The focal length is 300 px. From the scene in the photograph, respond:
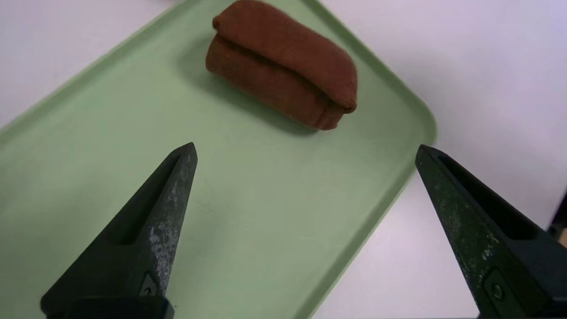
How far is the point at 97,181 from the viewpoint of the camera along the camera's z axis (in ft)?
0.757

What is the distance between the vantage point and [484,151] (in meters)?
0.328

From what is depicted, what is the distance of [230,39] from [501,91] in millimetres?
332

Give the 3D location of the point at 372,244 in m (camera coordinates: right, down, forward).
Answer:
(0.083, 0.079, 0.275)

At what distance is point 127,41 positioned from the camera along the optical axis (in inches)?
9.87

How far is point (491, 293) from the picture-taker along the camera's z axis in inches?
3.05

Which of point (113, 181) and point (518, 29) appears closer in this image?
point (113, 181)

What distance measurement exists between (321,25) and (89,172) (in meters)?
0.258

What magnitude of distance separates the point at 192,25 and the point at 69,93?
120 millimetres

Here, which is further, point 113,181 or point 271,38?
point 113,181

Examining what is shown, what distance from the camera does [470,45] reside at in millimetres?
359

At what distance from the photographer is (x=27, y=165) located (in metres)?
0.222

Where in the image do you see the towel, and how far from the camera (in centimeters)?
[284, 60], 21.4 centimeters

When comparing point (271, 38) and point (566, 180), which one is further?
point (566, 180)

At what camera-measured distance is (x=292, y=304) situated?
0.803ft

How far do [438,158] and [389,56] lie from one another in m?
0.254

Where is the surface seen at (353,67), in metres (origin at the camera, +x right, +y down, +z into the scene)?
(0.055, -0.073, 0.236)

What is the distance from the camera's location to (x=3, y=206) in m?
0.213
